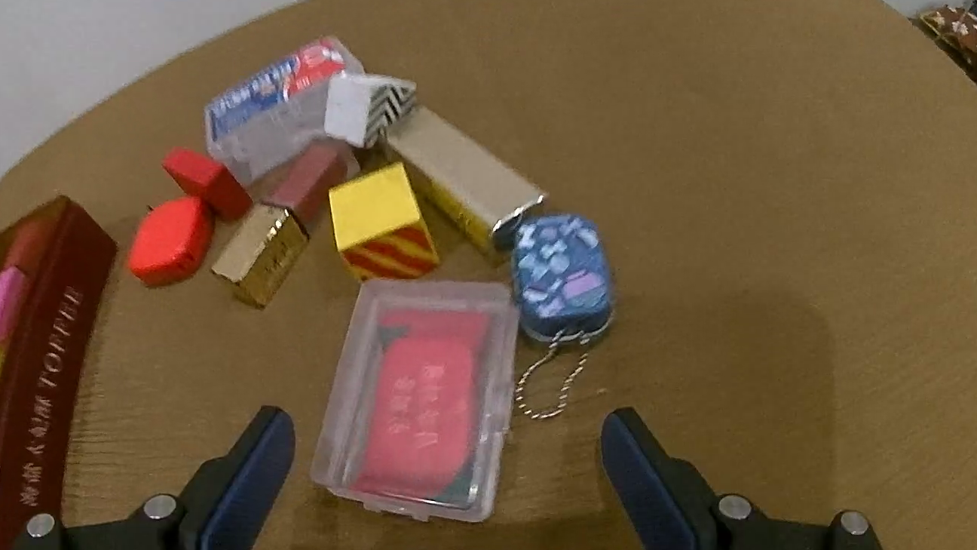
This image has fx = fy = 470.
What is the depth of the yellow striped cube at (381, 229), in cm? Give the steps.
Actual size ≈ 3.2 cm
Opposite edges: (336, 247), (421, 214)
Size in pixels = sqrt((421 - 336)^2 + (247 - 214)^2) = 91 px
Distance from the camera = focal length * actual size / size in pixels = 470 * 3.2 / 91 = 16.5 cm
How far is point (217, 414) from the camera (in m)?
0.151
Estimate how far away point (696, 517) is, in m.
0.066
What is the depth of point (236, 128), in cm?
21.8
